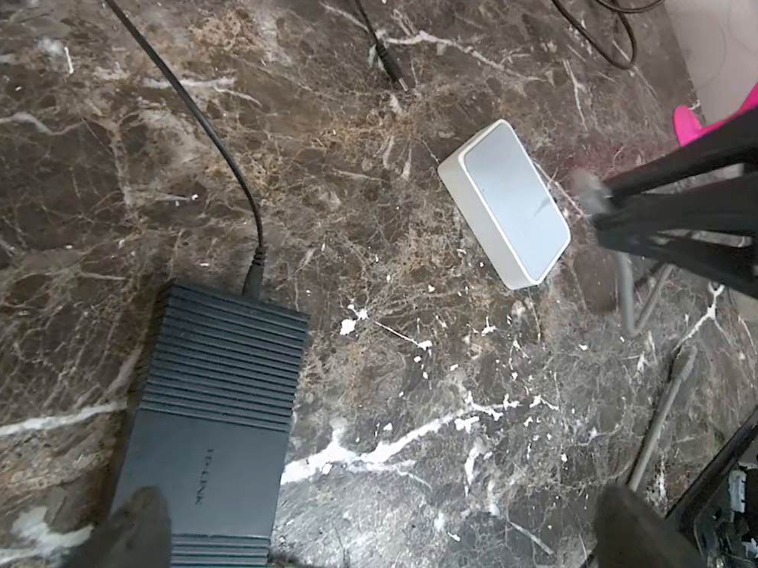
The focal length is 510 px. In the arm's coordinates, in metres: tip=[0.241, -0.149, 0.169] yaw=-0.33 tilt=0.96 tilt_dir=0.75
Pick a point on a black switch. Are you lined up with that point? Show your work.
Black switch: pixel (215, 422)
Where the gripper would land if lowered straight down: (182, 466)
Error right in the image ≈ 0.012 m
Error up in the image ≈ 0.015 m
Image right, in the arm's axes = (cos(yaw), sin(yaw)) = (cos(-0.33), sin(-0.33)) = (0.946, -0.324)
Image up, in the arm's axes = (-sin(yaw), cos(yaw)) = (0.324, 0.946)
Move = error right × image right + error up × image up = 0.012 × (0.946, -0.324) + 0.015 × (0.324, 0.946) = (0.016, 0.010) m
Goal = tip + move = (0.241, -0.149) + (0.016, 0.010) = (0.257, -0.139) m
Length of the move = √(0.016² + 0.010²) = 0.019 m
Lined up (within 0.02 m)? 0.019 < 0.02, so yes
